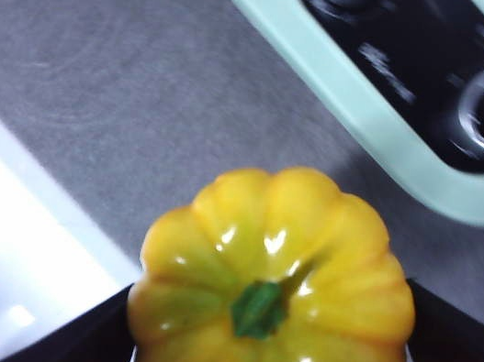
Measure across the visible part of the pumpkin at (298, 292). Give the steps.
Actual size ≈ 6.7 cm
Edge pixels: (129, 292), (410, 292)
Size in the image = 410 - 129 = 281 px
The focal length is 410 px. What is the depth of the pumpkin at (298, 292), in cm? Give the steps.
Depth = focal length × actual size / size in the image = 410 × 6.7 / 281 = 9.8 cm
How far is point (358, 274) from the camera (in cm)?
9.5
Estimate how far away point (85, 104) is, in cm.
24.6
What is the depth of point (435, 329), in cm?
9.6
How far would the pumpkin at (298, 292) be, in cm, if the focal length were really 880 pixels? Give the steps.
Depth = focal length × actual size / size in the image = 880 × 6.7 / 281 = 21.0 cm
